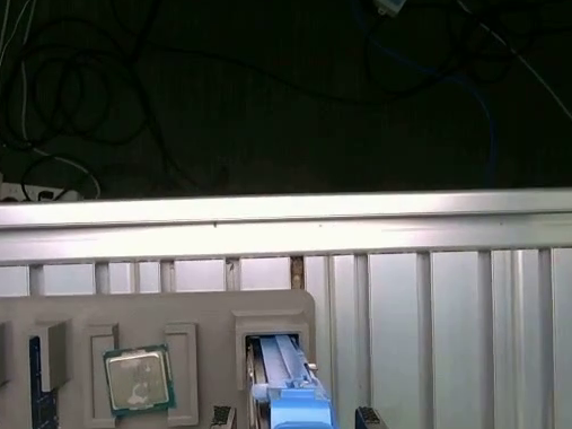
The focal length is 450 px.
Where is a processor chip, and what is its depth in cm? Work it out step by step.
Position in the image: (138, 379)
Endpoints: (107, 384), (170, 375)
Size in pixels = √((170 − 107)² + (384 − 375)²) = 64 px
Real size ≈ 3.6 cm
Depth = focal length × real size ÷ size in pixels = 450 × 3.6 ÷ 64 = 25.3 cm
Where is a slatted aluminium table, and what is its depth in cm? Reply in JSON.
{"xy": [476, 336], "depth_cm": 28.2}
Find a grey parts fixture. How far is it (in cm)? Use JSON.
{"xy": [205, 313], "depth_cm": 26.7}
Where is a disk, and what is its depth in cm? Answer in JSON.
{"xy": [301, 427], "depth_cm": 12.6}
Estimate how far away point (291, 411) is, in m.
0.130
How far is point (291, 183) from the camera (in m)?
1.104
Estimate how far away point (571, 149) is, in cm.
113.9
